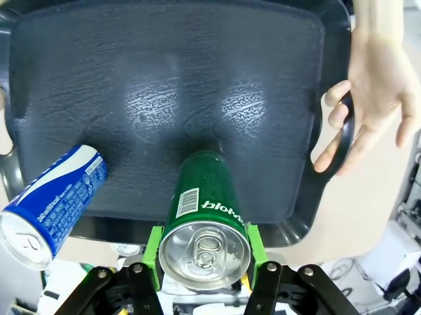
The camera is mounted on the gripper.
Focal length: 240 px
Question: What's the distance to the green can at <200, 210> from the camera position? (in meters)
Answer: 0.123

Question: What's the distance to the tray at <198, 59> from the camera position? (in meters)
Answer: 0.256

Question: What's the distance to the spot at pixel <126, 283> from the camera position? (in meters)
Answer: 0.091

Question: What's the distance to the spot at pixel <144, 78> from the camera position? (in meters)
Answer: 0.259

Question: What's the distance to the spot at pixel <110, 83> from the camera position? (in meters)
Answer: 0.258

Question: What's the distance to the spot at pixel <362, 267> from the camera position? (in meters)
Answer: 1.734

